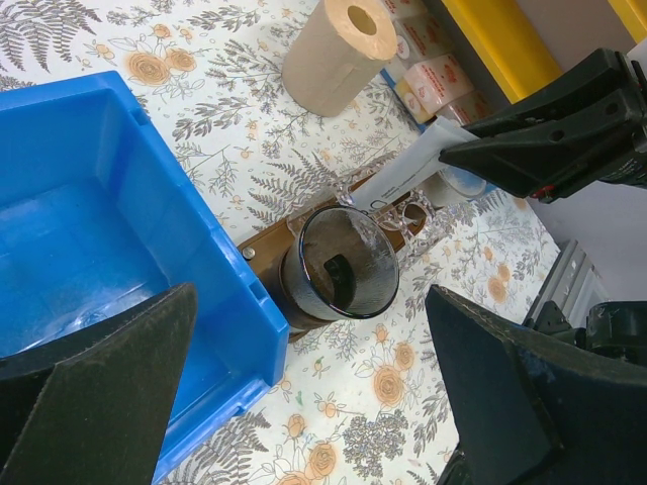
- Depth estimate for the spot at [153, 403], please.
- 4.4 inches
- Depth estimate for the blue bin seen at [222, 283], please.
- 10.6 inches
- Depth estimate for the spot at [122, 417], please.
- 3.7 inches
